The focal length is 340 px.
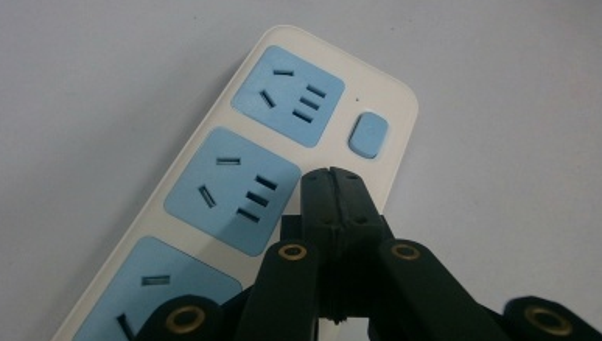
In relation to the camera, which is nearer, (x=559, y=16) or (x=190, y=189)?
(x=190, y=189)

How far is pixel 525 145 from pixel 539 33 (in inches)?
3.45

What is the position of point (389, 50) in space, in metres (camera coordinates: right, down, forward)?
(0.048, -0.065, 0.184)

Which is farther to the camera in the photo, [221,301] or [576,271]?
[576,271]

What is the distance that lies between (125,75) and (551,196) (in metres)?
0.21

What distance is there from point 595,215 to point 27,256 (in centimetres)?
25.1

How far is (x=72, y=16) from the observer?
0.15 metres

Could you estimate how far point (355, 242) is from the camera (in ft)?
0.25

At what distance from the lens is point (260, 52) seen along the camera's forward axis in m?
0.13

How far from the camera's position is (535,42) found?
21.0 centimetres

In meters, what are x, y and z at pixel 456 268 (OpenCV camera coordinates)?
(0.067, 0.042, 0.145)

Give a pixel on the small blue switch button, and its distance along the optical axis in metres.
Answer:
[369, 134], 0.126 metres

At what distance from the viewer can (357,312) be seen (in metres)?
0.08

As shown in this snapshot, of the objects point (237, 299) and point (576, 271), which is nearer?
point (237, 299)

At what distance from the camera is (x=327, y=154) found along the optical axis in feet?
0.40

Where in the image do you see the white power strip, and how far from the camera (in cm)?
(224, 200), 10.8 cm

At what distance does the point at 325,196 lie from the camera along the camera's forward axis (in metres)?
0.09

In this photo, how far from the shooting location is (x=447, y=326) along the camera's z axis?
0.163 ft

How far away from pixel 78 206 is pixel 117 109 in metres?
0.04
